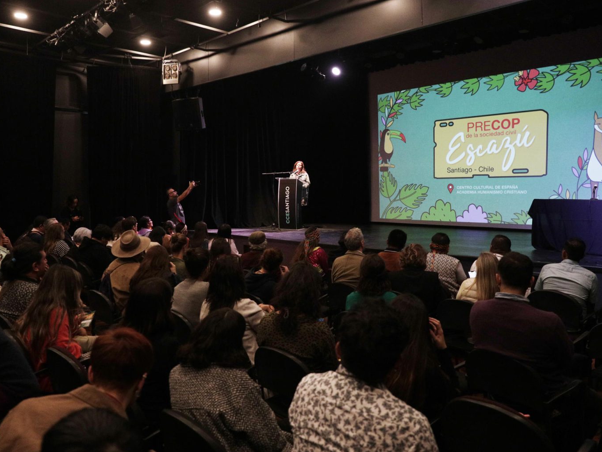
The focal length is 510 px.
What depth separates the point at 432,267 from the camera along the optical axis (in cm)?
401

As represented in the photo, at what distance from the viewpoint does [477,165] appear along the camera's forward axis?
857 centimetres

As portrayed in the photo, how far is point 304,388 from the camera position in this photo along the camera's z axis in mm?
1315

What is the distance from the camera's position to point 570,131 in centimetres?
759

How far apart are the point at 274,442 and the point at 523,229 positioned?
25.2 ft

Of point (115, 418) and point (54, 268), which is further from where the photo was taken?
point (54, 268)

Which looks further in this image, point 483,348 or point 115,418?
point 483,348

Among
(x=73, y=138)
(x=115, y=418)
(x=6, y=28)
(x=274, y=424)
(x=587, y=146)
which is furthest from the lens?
(x=73, y=138)

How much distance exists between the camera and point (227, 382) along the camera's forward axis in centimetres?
159

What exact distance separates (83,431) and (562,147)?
8.29 metres

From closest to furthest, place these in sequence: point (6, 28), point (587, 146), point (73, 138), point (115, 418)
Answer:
1. point (115, 418)
2. point (587, 146)
3. point (6, 28)
4. point (73, 138)

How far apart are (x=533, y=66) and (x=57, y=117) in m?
8.92

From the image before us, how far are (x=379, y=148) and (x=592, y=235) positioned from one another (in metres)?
4.90

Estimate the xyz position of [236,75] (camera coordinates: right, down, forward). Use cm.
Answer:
(-118, -276, 933)

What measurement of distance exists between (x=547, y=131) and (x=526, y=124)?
34 cm

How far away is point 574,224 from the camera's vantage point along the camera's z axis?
6.28m

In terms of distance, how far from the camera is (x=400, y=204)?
10049 millimetres

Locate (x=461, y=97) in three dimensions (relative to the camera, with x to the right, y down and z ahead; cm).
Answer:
(277, -223, 880)

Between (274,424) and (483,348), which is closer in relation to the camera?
(274,424)

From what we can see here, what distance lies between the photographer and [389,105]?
32.9 feet

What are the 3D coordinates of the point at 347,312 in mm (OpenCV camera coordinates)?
(137, 257, 1513)

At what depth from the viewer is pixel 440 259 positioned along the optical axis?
3.99m

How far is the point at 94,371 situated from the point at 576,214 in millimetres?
6325
